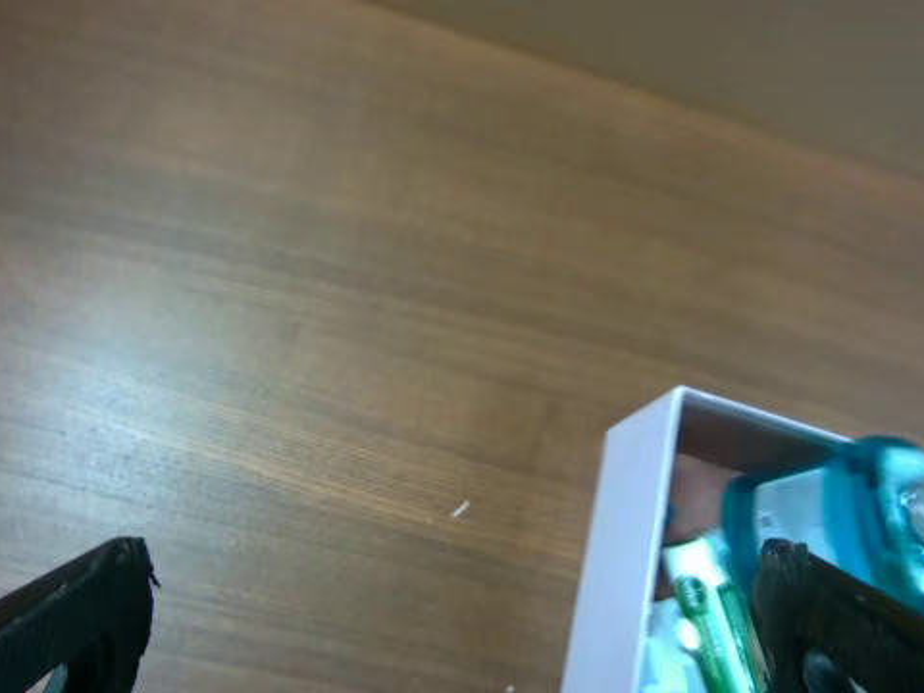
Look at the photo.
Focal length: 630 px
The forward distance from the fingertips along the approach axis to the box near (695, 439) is 23.6 cm.
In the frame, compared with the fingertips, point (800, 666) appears lower.
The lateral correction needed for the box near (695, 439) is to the right.
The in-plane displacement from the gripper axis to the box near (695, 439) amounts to 14.2 cm right and 13.8 cm down.
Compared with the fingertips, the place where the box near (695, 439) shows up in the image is higher.
